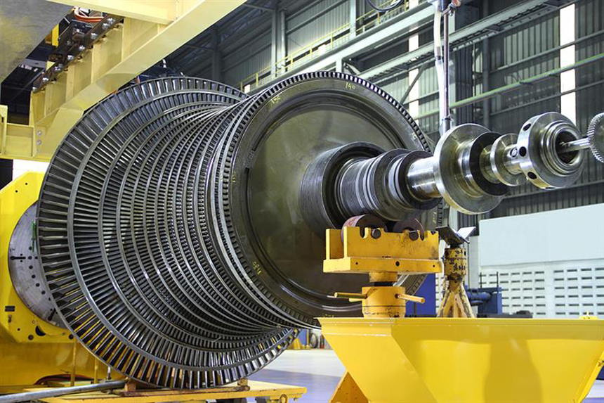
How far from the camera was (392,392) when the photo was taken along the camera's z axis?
8.09 ft

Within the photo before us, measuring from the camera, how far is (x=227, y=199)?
298 centimetres

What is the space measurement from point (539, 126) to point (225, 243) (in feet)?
4.57

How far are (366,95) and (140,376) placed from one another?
1.93m

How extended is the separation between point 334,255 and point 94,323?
6.05 feet

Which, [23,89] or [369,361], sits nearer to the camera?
[369,361]

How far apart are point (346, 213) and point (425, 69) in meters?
13.7

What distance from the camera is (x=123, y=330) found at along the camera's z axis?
382 cm

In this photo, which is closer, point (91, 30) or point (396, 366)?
point (396, 366)

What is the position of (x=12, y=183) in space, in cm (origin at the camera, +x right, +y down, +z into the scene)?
(-189, -11, 460)

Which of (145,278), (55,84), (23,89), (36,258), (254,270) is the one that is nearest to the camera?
(254,270)

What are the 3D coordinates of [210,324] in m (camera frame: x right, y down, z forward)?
(-0.48, 0.64, 3.70)

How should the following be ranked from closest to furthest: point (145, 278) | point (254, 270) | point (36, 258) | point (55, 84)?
1. point (254, 270)
2. point (145, 278)
3. point (36, 258)
4. point (55, 84)

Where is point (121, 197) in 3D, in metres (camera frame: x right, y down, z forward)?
(-0.99, -0.02, 3.88)

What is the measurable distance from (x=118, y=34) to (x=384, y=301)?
3.85 m

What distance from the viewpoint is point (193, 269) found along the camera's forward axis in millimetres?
3424

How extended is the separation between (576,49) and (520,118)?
71.8 inches

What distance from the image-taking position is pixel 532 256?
12.5m

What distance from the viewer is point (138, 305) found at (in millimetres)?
3799

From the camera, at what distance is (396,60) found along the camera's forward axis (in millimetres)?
15438

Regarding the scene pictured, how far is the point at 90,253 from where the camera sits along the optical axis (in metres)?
3.95

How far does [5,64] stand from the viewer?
477 centimetres

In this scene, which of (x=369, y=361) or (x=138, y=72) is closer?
(x=369, y=361)
